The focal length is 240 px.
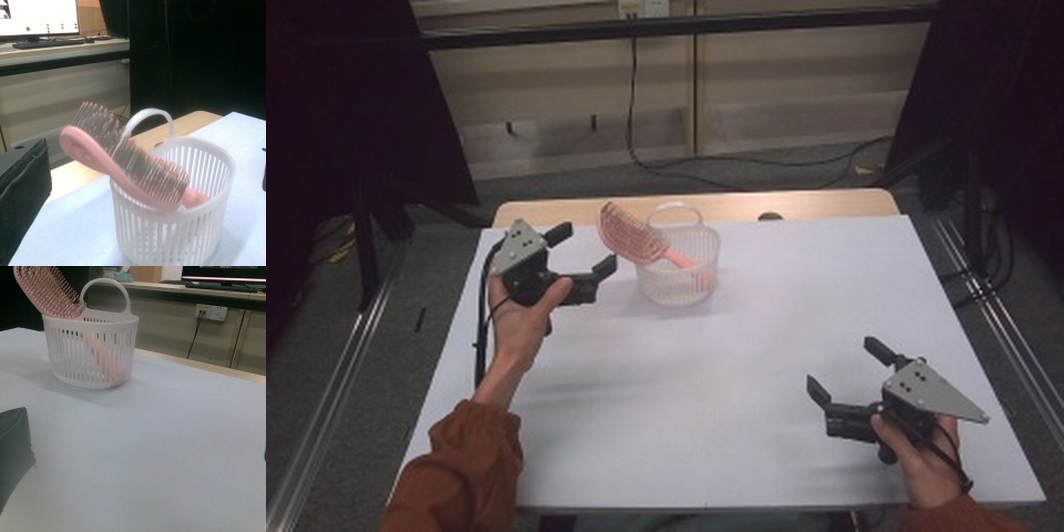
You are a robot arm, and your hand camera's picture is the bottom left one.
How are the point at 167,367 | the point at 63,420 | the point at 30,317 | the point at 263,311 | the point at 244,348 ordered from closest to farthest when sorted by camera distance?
1. the point at 63,420
2. the point at 167,367
3. the point at 30,317
4. the point at 263,311
5. the point at 244,348

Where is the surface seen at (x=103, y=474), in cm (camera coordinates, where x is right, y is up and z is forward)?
(-2.5, -6.4, 20.4)

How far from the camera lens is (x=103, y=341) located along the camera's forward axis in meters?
0.306

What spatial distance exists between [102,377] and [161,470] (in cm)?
16.5

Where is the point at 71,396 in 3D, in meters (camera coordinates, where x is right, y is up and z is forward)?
(-0.082, 0.004, 0.320)

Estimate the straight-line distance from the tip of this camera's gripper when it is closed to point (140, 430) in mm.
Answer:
152

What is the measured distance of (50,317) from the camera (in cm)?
30.8

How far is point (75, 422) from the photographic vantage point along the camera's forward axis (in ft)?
0.880

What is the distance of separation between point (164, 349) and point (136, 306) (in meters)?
0.338

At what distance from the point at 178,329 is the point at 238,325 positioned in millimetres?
345

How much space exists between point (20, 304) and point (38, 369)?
75.0cm

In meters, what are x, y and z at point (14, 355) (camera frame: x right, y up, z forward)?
(-0.227, 0.083, 0.451)

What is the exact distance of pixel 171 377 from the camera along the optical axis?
395mm

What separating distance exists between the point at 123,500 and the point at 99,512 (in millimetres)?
20

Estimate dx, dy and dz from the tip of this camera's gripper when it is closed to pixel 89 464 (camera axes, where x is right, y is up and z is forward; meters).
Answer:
(-0.044, -0.052, 0.100)

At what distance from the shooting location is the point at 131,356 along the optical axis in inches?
13.73

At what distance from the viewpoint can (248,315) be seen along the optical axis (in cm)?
132.7

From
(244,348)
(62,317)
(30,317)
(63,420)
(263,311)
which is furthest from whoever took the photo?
(244,348)

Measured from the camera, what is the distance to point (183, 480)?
0.203 metres

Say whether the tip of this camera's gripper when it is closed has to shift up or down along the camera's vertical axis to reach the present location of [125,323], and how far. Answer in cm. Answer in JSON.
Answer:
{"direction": "up", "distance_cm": 10.3}

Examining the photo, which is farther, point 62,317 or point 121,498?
point 62,317

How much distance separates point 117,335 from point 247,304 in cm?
123.1

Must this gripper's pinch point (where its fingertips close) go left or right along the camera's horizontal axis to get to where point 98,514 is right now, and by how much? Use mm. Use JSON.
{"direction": "left", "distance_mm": 30}

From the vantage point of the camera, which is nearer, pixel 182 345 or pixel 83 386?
pixel 83 386

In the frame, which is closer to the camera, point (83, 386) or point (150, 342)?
point (83, 386)

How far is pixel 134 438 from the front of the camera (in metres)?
0.249

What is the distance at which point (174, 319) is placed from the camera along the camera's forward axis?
1512 millimetres
